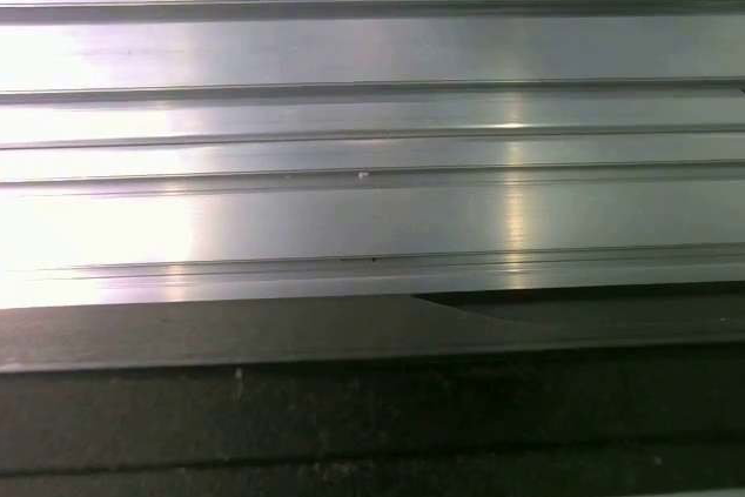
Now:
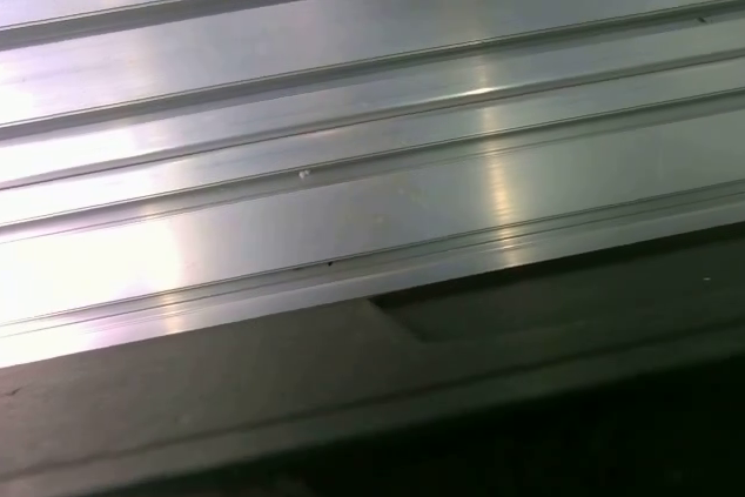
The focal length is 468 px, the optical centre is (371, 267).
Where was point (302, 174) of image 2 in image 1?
[360, 175]
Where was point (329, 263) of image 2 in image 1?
[372, 259]
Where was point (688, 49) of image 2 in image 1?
[728, 117]
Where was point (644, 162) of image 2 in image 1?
[672, 212]
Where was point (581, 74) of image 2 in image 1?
[627, 124]
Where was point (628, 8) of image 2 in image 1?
[679, 71]
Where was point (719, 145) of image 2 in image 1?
[743, 207]
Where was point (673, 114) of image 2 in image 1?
[706, 173]
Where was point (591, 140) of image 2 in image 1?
[627, 185]
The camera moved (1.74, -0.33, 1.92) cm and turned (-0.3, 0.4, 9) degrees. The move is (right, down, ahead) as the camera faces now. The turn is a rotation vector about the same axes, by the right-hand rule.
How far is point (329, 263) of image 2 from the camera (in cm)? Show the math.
Match in image 1: (372, 259)
Lens distortion: small
Corrected for the turn = (372, 259) rotated by (0.3, -0.4, -9) degrees = (367, 257)
Parallax in x = 367 − 329 = 38 px
Pixels from centre = 367 − 371 = -4 px
Depth = (focal length × move right − pixels from centre × move ahead) / parallax = (468 × 1.74 − (-4) × 1.92) / 38 = (814.32 − (-7.68)) / 38 = 822 / 38 = 21.6 cm
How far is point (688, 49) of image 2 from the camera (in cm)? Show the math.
Match in image 1: (728, 117)
Lens distortion: small
Corrected for the turn = (728, 117) rotated by (0.3, -0.4, -9) degrees = (696, 61)
Parallax in y = 61 − 49 = 12 px
Pixels from centre = 61 − 267 = -206 px
Depth = (focal length × move down − pixels from centre × move ahead) / parallax = (468 × (-0.33) − (-206) × 1.92) / 12 = (-154.44 − (-395.52)) / 12 = 241.08 / 12 = 20.1 cm
